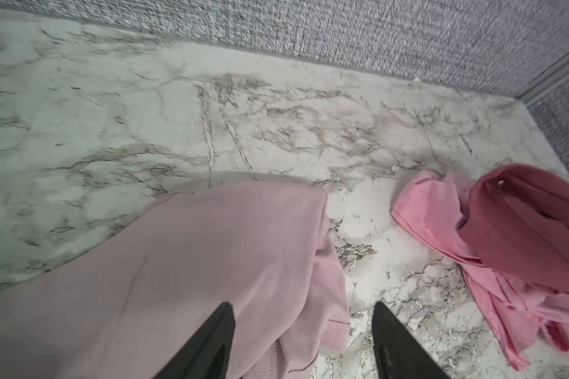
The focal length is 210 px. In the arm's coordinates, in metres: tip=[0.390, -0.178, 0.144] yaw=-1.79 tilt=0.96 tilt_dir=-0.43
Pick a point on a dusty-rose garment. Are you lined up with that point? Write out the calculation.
Dusty-rose garment: at (103, 318)
Going straight down, the gripper lands at: (262, 312)
Gap right in the picture ≈ -0.123 m
Gap up in the picture ≈ -0.003 m
Picture right, in the arm's axes = (cos(yaw), sin(yaw)) = (cos(-1.79), sin(-1.79)) = (-0.217, -0.976)
Picture up, in the arm's axes = (-sin(yaw), cos(yaw)) = (0.976, -0.217)
Move = gap right · picture right + gap up · picture up = -0.123 · (-0.217, -0.976) + (-0.003) · (0.976, -0.217) = (0.024, 0.121) m
Target = tip + move = (0.390, -0.178) + (0.024, 0.121) = (0.414, -0.057) m
Length of the move = √(0.024² + 0.121²) = 0.123 m
Lined up (within 0.02 m)? 0.123 ≥ 0.02, so no
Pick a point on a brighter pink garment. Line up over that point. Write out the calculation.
Brighter pink garment: at (521, 309)
Going straight down, the gripper lands at: (262, 312)
Gap right in the picture ≈ 0.305 m
Gap up in the picture ≈ -0.002 m
Picture right, in the arm's axes = (cos(yaw), sin(yaw)) = (cos(-1.79), sin(-1.79)) = (-0.217, -0.976)
Picture up, in the arm's axes = (-sin(yaw), cos(yaw)) = (0.976, -0.217)
Move = gap right · picture right + gap up · picture up = 0.305 · (-0.217, -0.976) + (-0.002) · (0.976, -0.217) = (-0.068, -0.297) m
Target = tip + move = (0.390, -0.178) + (-0.068, -0.297) = (0.322, -0.475) m
Length of the move = √((-0.068)² + (-0.297)²) = 0.305 m
Lined up before the move (within 0.02 m)? 0.305 ≥ 0.02, so no
